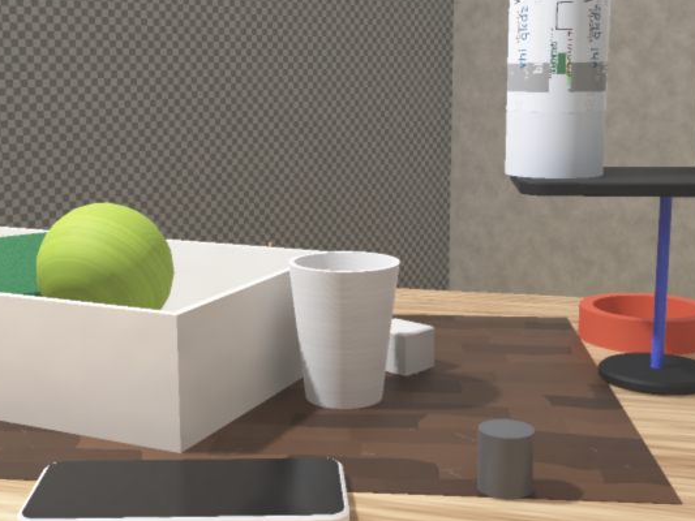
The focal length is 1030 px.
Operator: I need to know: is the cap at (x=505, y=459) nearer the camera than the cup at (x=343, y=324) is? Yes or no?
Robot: Yes.
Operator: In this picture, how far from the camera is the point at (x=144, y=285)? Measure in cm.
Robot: 59.9
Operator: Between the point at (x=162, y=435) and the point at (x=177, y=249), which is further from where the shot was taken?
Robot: point at (x=177, y=249)
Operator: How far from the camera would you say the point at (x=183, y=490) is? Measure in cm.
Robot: 47.0
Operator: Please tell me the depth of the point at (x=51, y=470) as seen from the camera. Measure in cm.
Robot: 49.1
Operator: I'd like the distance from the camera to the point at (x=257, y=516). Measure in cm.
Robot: 44.4
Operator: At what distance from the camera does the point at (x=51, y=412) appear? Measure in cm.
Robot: 56.9
